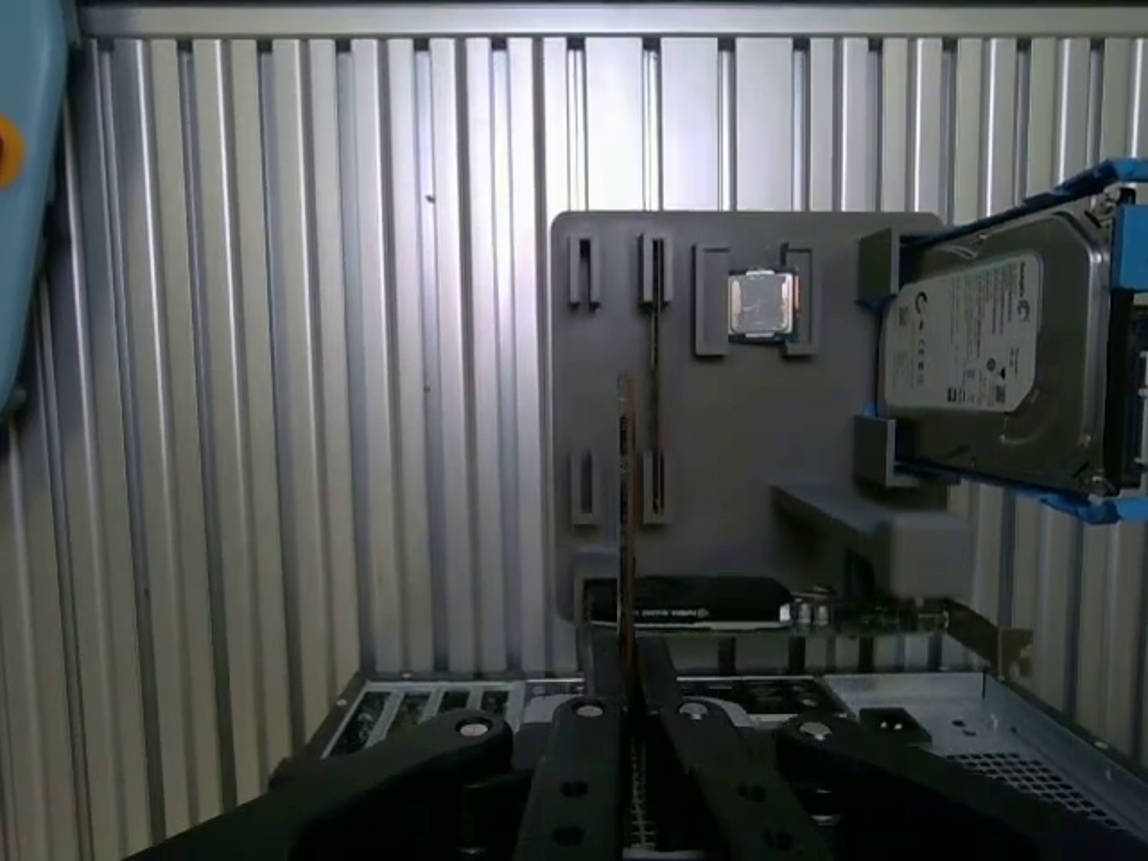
Between the processor chip located at column 763, row 295 and the image centre, which has the smaller pixel x-coordinate, the centre or the object? -> The centre
In a coordinate system for this image where y increases upward, would the blue bracket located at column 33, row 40 get a lower y value than the processor chip located at column 763, row 295? -> No
Someone named the side of the blue bracket that the processor chip located at column 763, row 295 is on and got it wrong. Which side did they name, left or right? -> Left
Which side edge, right or left, could the blue bracket reach with the shorter sideways trip? -> Left
